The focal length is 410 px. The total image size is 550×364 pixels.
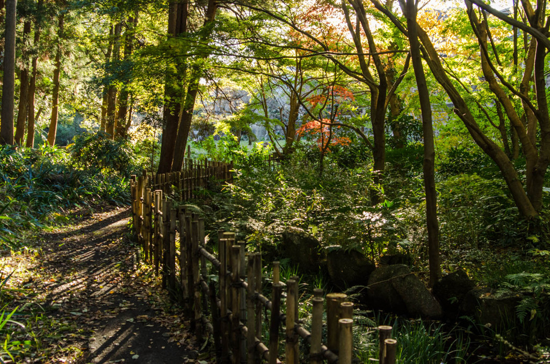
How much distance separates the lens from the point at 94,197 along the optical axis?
32.7 ft

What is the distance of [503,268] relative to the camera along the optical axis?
177 inches

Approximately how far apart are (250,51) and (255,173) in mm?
3357

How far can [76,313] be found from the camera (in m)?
4.17

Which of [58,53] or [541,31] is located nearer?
[541,31]

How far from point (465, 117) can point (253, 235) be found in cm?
304

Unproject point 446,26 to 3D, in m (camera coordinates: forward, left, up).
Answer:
(8.62, -3.62, 3.29)

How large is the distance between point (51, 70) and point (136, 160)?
7084 mm

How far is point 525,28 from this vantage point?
3816 mm

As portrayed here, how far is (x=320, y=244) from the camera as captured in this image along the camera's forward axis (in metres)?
5.41

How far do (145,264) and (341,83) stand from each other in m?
6.77

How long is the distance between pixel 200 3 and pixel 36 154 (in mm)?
5729

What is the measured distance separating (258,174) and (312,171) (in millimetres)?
1351

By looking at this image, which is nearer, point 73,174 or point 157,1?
point 157,1

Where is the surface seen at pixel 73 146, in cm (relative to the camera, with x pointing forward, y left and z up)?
(1187, 587, 104)

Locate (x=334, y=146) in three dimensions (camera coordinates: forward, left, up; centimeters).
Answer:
(1241, -181, 109)

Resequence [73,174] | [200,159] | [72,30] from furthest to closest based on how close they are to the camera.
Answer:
[72,30] → [200,159] → [73,174]

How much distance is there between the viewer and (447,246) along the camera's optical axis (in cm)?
534

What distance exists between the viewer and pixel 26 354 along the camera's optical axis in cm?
325

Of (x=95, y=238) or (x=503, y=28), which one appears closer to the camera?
(x=95, y=238)

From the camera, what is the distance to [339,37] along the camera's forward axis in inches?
359

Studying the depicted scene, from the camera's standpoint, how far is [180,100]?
978 cm

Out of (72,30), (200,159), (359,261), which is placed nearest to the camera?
(359,261)
